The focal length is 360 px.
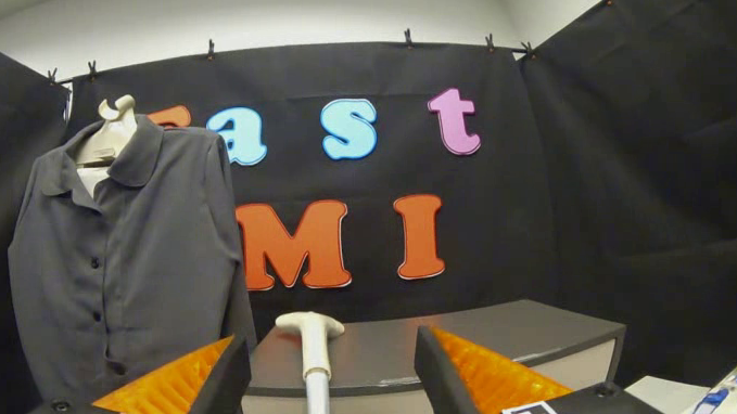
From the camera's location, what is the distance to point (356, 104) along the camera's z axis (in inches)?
52.37

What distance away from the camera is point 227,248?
19.58 inches

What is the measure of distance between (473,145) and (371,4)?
164.5cm

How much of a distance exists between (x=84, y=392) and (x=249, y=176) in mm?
992

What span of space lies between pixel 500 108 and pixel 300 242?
105.6 centimetres

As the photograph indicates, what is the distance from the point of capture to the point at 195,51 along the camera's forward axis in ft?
4.460

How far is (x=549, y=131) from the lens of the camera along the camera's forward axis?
4.607 feet

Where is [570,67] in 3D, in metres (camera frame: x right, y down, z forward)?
(0.875, -0.654, 1.221)

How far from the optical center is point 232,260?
0.496 meters

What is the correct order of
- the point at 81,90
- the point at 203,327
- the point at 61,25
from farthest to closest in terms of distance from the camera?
the point at 61,25
the point at 81,90
the point at 203,327

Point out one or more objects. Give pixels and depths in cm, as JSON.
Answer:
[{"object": "garment steamer", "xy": [314, 397], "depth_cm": 37.1}, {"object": "dark grey buttoned shirt", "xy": [125, 268], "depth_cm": 45.6}, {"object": "pale mannequin form", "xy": [109, 132], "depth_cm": 53.9}, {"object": "dark tabletop", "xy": [493, 332], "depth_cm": 56.7}]

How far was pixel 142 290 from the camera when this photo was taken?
0.452 metres

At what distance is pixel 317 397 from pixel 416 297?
0.932 metres

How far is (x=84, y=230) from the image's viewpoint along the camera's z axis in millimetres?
459

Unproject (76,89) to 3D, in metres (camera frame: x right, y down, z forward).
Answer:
(-1.437, -0.670, 1.232)

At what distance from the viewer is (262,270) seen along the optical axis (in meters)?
1.187

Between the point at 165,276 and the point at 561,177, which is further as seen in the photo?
the point at 561,177

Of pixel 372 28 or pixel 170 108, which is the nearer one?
pixel 170 108
